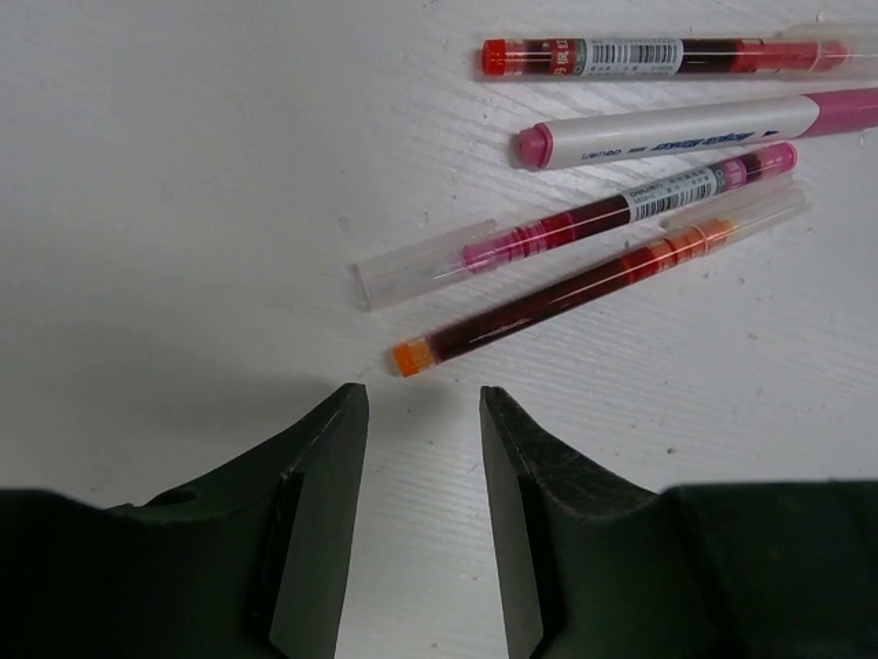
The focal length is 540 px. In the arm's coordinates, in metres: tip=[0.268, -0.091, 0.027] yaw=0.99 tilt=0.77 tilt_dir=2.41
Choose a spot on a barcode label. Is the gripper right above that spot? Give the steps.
Barcode label: pixel (608, 55)
Going straight down, the gripper lands at: (414, 380)
Gap right in the image ≈ 0.057 m
Gap up in the image ≈ 0.096 m
Image right, in the arm's axes = (cos(yaw), sin(yaw)) = (cos(0.99), sin(0.99)) = (0.549, 0.836)
Image up, in the arm's axes = (-sin(yaw), cos(yaw)) = (-0.836, 0.549)
Move = gap right × image right + gap up × image up = 0.057 × (0.549, 0.836) + 0.096 × (-0.836, 0.549) = (-0.049, 0.100) m
New position = tip + move = (0.268, -0.091) + (-0.049, 0.100) = (0.219, 0.009) m
Distance to move = √((-0.049)² + 0.100²) = 0.111 m
Lined up (within 0.02 m)? 0.111 ≥ 0.02, so no
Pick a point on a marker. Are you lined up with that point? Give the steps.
Marker: pixel (568, 143)
Going straight down, the gripper lands at: (414, 380)
Gap right in the image ≈ 0.045 m
Gap up in the image ≈ 0.072 m
Image right, in the arm's axes = (cos(yaw), sin(yaw)) = (cos(0.99), sin(0.99)) = (0.549, 0.836)
Image up, in the arm's axes = (-sin(yaw), cos(yaw)) = (-0.836, 0.549)
Move = gap right × image right + gap up × image up = 0.045 × (0.549, 0.836) + 0.072 × (-0.836, 0.549) = (-0.035, 0.077) m
New position = tip + move = (0.268, -0.091) + (-0.035, 0.077) = (0.233, -0.014) m
Distance to move = √((-0.035)² + 0.077²) = 0.085 m
Lined up (within 0.02 m)? 0.085 ≥ 0.02, so no
